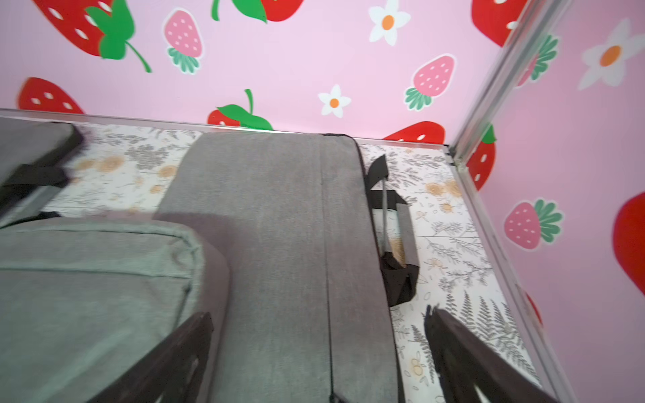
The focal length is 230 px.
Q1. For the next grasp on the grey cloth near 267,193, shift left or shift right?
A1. left

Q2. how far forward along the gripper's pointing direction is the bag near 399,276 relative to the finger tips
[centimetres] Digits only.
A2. 14.3

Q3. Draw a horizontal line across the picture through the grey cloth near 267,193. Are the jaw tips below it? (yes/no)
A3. Yes

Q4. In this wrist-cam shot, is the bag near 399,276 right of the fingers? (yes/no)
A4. Yes

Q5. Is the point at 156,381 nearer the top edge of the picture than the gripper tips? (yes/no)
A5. No

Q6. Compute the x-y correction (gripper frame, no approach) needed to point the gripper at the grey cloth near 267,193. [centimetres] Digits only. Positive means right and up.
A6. (-7.5, -5.0)

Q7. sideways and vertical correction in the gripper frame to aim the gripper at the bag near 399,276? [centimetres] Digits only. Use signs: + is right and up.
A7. (9.6, -11.2)

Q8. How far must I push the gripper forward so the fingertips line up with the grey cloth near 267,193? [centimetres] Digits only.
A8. 22.7

